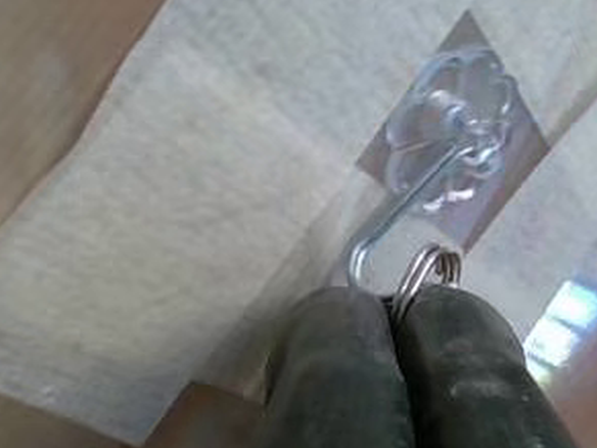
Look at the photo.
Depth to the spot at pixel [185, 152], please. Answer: 3.3 inches
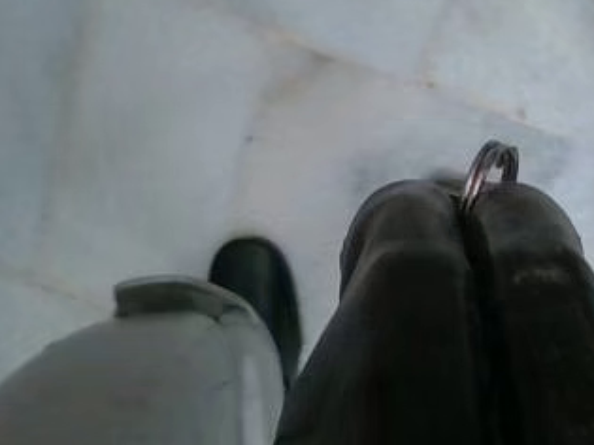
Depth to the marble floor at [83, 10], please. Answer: 24.8 inches
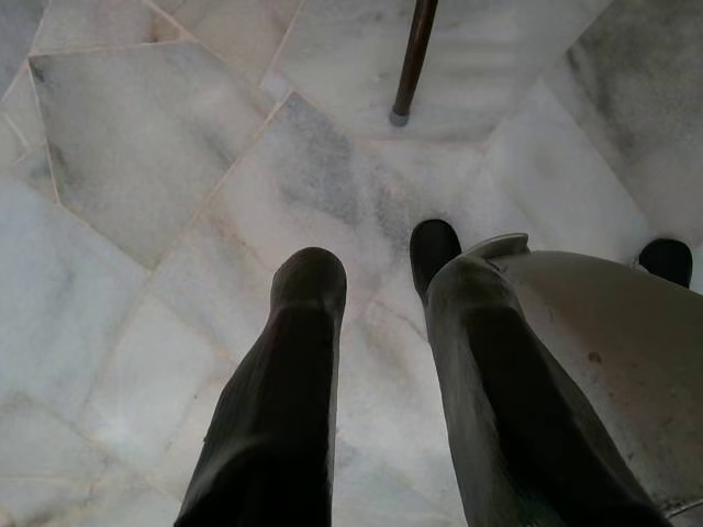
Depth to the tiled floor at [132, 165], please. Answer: 25.2 inches
